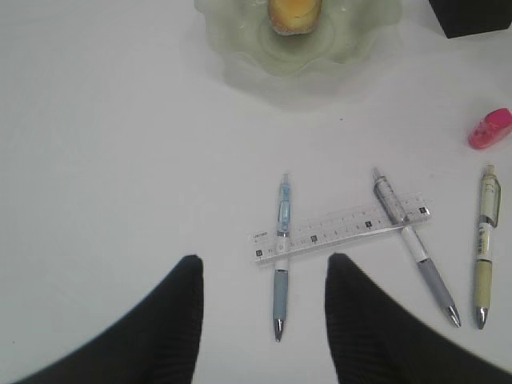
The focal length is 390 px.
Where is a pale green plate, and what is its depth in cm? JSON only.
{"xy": [238, 27], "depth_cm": 46.9}
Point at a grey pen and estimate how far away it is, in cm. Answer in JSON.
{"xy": [382, 190], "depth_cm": 36.4}
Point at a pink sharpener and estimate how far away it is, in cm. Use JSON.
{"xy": [494, 127], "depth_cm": 35.8}
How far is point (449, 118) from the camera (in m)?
0.404
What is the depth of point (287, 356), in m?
0.316
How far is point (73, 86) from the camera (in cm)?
46.2
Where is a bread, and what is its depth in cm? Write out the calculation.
Location: (292, 16)
Opposite edges: (270, 17), (318, 17)
Span in the image = 318 - 270 = 48 px
Real span ≈ 5.2 cm
Distance from the camera = focal length * real span / span in the image = 390 * 5.2 / 48 = 42.2 cm
